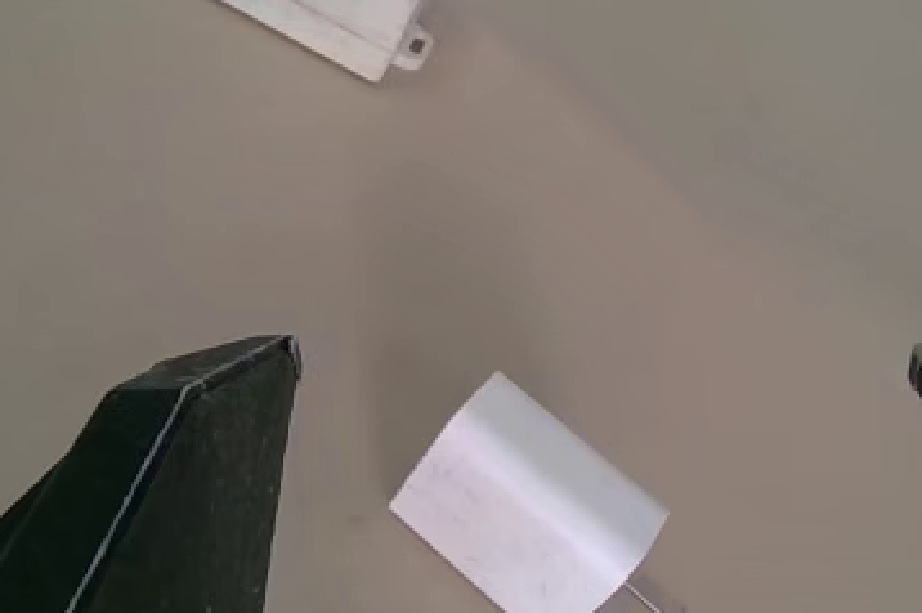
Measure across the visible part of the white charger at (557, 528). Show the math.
Real size ≈ 4.1 cm
Opposite edges: (495, 602), (612, 464)
Size in pixels = √((612 - 495)² + (602 - 464)²) = 181 px
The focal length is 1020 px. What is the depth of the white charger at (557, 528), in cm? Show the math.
Depth = focal length × real size / size in pixels = 1020 × 4.1 / 181 = 23.1 cm
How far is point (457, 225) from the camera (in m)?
0.312
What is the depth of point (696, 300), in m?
0.341
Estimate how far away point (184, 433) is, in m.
0.073
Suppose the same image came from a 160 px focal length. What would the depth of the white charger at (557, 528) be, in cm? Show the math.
Depth = focal length × real size / size in pixels = 160 × 4.1 / 181 = 3.6 cm
